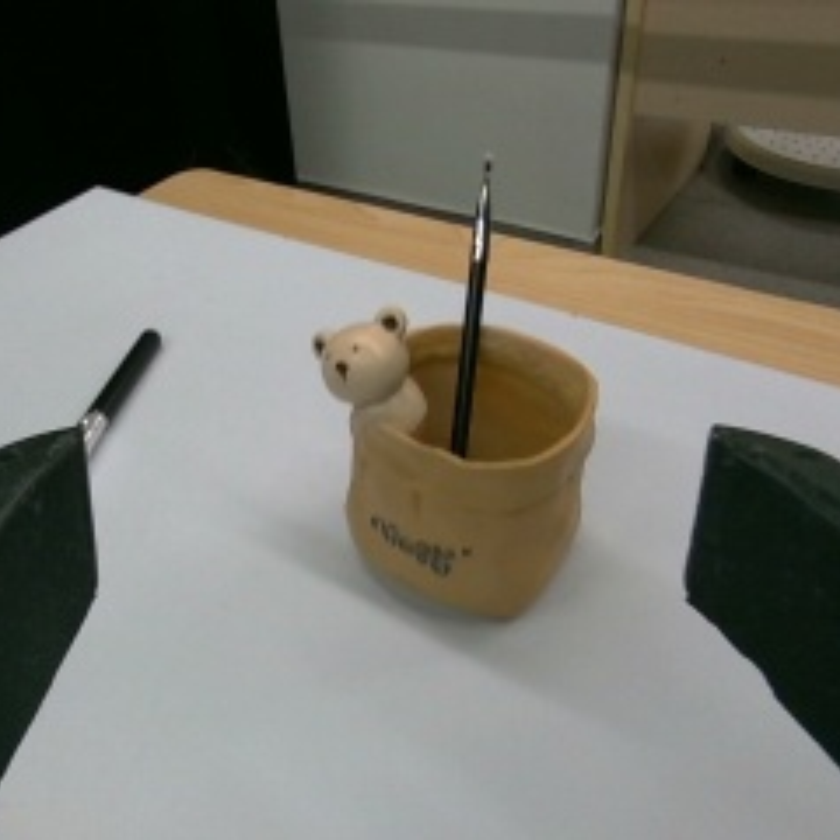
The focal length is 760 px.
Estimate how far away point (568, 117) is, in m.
1.376
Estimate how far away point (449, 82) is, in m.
1.465
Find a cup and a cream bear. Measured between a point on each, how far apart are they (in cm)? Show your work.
Cup: at (463, 519), depth ≈ 23.2 cm
Cream bear: at (358, 351), depth ≈ 22.6 cm
Offset in the image plane ≈ 6.0 cm
Depth offset = 23.2 − 22.6 = 0.6 cm
Distance = √(offset in the image plane² + depth offset²) = √(6.0² + 0.6²) = 6.0 cm
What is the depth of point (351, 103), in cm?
161.7
